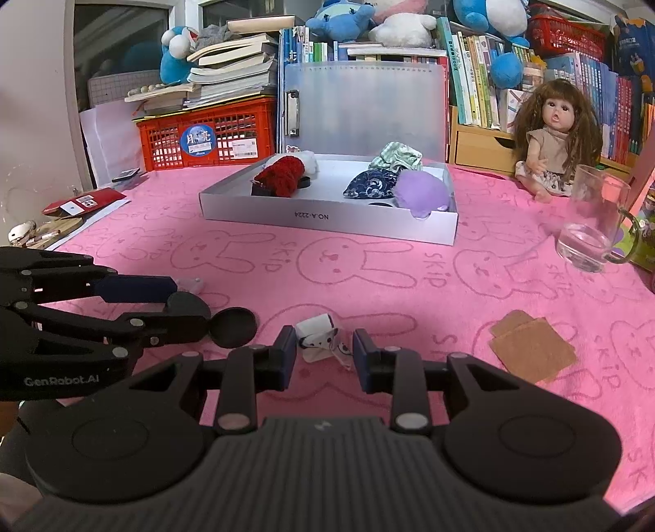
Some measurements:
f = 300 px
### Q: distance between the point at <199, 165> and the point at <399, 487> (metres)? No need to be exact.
0.75 metres

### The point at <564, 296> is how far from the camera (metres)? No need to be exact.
0.21 metres

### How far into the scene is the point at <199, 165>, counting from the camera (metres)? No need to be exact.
0.67 metres

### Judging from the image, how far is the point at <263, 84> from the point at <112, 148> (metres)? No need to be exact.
0.40 metres

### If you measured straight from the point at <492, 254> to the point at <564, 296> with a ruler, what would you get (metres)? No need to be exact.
0.09 metres

